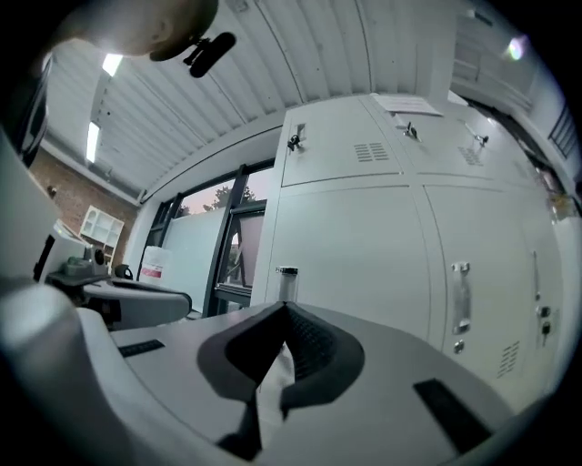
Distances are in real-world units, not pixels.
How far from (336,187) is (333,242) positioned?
0.108 meters

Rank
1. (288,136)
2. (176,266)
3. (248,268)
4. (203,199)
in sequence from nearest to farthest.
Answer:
1. (288,136)
2. (248,268)
3. (176,266)
4. (203,199)

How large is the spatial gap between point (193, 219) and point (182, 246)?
1.329 ft

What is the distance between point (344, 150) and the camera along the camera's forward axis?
272 millimetres

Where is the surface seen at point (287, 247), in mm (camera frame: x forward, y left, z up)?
(237, 2, -21)

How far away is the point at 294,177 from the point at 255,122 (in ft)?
5.301

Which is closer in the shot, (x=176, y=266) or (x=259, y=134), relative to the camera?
(x=259, y=134)

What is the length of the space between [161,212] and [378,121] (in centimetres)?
387.3

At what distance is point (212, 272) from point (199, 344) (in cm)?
132.6

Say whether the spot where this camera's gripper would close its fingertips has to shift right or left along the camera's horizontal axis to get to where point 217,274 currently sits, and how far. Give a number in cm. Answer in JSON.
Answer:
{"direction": "left", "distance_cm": 64.6}

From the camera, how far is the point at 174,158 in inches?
69.28

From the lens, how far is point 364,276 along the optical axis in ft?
0.583

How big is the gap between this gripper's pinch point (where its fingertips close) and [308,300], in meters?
0.103

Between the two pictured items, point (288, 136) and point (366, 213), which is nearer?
point (366, 213)

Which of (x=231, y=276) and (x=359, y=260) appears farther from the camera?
(x=231, y=276)

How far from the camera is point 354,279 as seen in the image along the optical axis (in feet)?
0.594

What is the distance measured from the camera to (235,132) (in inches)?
55.64

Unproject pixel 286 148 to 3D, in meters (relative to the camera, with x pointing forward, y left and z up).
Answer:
(0.343, 0.005, 0.238)

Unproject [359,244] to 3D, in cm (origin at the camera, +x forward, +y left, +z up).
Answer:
(19.6, -10.8, -1.4)

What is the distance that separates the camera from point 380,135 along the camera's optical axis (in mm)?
252

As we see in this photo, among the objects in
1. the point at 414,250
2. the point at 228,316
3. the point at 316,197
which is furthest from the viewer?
the point at 316,197

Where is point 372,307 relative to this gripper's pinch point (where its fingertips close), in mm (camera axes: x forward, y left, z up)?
(53, -121, -46)

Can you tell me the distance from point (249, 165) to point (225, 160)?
324mm

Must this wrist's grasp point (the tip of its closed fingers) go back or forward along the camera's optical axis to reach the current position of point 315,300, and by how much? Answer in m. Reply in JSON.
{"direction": "forward", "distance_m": 0.083}

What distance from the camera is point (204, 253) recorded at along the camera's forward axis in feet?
4.532

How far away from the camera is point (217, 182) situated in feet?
6.087

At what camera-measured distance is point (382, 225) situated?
192 millimetres
